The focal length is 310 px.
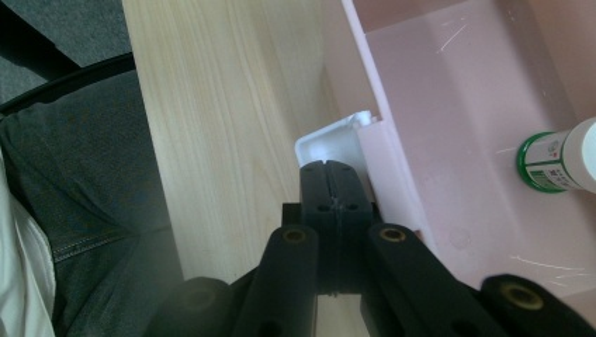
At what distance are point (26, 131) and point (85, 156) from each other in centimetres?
6.0

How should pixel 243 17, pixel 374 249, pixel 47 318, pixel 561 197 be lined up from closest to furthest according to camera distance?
pixel 374 249 < pixel 561 197 < pixel 243 17 < pixel 47 318

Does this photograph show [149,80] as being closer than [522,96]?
No

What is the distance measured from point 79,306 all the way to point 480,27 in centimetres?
41.2

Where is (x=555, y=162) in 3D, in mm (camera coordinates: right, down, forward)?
(138, -3, 162)

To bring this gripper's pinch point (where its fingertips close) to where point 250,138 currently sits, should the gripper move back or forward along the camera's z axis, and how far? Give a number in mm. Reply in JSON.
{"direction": "forward", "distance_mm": 108}

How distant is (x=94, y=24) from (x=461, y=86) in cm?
109.9

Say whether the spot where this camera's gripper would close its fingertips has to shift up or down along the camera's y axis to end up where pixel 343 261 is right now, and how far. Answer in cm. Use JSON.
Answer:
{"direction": "down", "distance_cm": 1.8}

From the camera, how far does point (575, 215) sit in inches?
7.57

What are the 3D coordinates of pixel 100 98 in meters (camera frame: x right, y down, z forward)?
(-0.202, -0.071, 0.312)

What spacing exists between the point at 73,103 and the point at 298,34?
248 mm

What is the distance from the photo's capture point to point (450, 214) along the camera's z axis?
7.86 inches

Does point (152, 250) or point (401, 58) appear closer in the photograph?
point (401, 58)

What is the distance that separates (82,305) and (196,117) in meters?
0.223

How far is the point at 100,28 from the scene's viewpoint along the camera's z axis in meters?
0.926

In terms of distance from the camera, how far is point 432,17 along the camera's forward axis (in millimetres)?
213

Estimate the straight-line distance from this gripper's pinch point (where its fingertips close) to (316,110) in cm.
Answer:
11.5

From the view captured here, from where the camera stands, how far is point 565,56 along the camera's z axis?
19.7 cm

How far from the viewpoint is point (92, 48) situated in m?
0.926

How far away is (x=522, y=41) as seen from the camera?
203 mm

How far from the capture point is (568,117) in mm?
195

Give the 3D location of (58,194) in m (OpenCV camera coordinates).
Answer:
(-0.232, 0.026, 0.294)

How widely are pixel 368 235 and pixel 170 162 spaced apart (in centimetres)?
18.9

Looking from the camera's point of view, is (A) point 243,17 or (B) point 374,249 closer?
(B) point 374,249

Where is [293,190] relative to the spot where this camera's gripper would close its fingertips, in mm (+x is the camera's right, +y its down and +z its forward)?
(-12, 9, 102)

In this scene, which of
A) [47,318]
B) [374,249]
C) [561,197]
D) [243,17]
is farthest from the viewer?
[47,318]

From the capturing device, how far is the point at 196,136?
0.735 ft
